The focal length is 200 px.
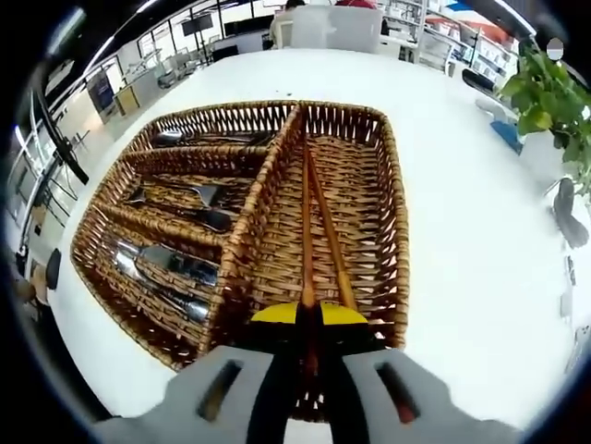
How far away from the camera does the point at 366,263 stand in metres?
0.14

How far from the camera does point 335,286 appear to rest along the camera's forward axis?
0.13 metres

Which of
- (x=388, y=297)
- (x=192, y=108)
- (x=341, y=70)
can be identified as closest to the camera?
(x=388, y=297)

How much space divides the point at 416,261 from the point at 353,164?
4.50 inches

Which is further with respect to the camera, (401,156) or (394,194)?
(401,156)

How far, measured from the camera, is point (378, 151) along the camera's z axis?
188 millimetres

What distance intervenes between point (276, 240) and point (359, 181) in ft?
0.31

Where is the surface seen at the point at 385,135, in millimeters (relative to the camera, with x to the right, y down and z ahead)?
(75, -75, 161)

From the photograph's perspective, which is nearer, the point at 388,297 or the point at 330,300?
the point at 388,297

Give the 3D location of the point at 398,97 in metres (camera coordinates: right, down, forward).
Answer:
(0.188, -0.238, 0.309)

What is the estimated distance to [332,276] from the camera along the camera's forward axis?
0.14 metres

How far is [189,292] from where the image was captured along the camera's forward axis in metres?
0.13

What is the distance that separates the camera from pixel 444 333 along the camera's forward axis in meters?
0.11

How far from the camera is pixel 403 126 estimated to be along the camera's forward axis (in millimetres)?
248

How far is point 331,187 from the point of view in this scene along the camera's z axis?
179 millimetres

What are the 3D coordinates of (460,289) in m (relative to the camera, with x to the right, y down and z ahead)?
(0.141, 0.067, 0.126)

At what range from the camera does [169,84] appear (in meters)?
3.12

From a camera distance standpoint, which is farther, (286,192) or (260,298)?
(286,192)

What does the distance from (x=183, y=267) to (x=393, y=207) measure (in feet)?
0.56

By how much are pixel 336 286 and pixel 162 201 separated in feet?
0.67

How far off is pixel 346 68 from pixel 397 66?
262mm

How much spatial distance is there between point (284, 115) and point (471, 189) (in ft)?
0.83

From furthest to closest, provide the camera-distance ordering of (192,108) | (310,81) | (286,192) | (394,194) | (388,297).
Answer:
(310,81) > (192,108) > (286,192) > (394,194) > (388,297)
